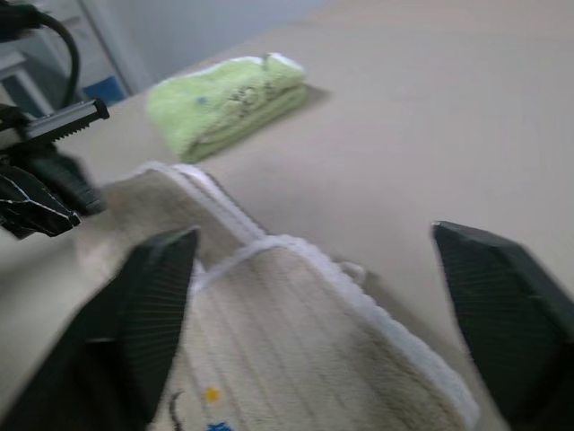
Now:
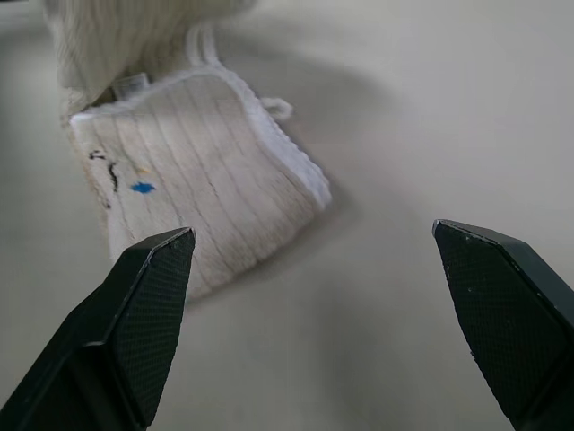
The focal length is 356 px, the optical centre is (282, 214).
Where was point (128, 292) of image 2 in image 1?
on the gripper
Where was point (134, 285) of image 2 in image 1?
on the gripper
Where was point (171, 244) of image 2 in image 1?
on the gripper
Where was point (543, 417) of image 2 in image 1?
on the gripper
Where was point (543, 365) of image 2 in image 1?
on the gripper
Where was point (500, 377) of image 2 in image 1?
on the gripper
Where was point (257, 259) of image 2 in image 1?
out of view
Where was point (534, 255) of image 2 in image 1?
on the gripper
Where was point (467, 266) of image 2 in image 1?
on the gripper
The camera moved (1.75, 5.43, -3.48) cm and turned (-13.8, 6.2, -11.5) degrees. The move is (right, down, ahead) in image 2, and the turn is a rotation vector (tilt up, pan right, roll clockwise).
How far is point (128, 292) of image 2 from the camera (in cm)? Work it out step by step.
In image 1: it moves with the camera, so can't triangulate
Depth by eye ~ 6.4 cm
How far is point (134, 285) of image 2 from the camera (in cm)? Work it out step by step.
In image 1: it moves with the camera, so can't triangulate
Depth by eye ~ 6.5 cm
